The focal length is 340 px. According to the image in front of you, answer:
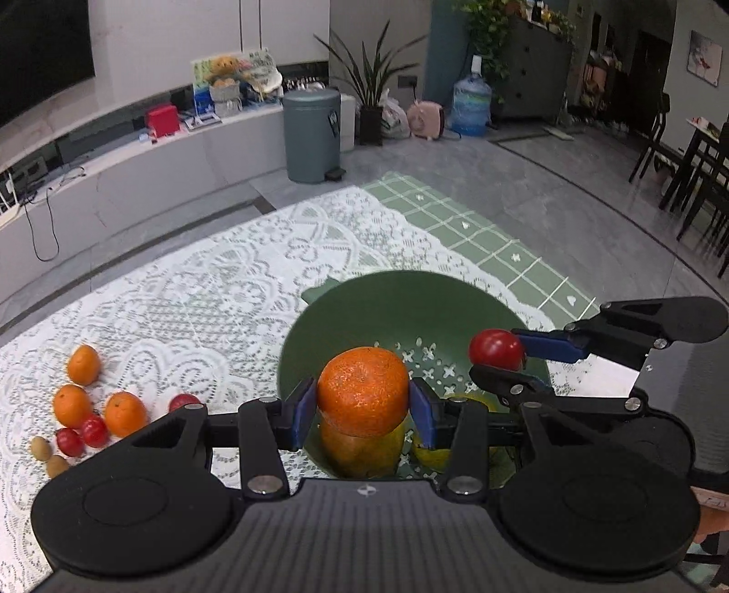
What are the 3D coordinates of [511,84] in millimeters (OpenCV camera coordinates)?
(1138, -1691, 2055)

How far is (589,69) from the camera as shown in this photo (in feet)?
10.17

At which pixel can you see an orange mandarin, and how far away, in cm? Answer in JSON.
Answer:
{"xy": [363, 390], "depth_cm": 13.9}

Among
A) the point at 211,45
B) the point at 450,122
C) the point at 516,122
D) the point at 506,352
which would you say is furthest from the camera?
the point at 516,122

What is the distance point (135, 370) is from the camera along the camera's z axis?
0.993 ft

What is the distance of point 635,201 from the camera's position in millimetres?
1696

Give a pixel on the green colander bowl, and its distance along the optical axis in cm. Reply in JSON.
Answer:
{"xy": [410, 300], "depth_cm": 31.2}

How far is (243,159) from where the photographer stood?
1.40 m

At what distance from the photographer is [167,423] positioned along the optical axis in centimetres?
8.3

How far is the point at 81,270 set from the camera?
1029mm

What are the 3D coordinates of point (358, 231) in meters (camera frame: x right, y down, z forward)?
(-0.009, -0.101, 0.478)

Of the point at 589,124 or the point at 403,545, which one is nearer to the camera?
the point at 403,545

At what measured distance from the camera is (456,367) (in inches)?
12.67

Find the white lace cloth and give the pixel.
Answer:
[182, 292]

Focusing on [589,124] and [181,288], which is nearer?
[181,288]

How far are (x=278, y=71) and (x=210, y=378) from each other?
1743 mm

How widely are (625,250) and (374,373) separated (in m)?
1.69

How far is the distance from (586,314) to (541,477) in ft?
1.37

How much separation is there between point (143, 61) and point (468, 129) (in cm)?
202.6

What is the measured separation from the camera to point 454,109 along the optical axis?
2020 millimetres
